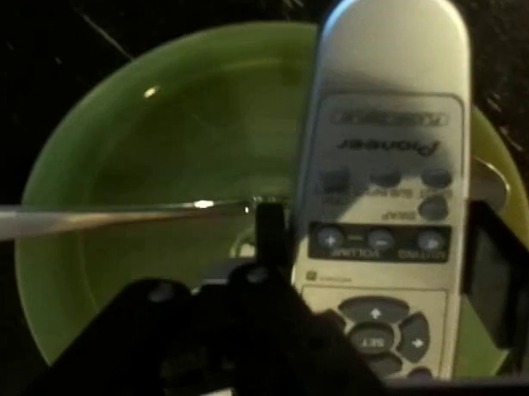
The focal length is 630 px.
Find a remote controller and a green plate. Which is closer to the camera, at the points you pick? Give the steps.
Remote controller: at (382, 177), depth ≈ 15.4 cm
Green plate: at (176, 134), depth ≈ 23.2 cm
Compare the depths: 15.4 < 23.2
Answer: remote controller
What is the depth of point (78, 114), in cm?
21.6
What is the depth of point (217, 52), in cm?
21.5
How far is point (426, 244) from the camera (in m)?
0.156
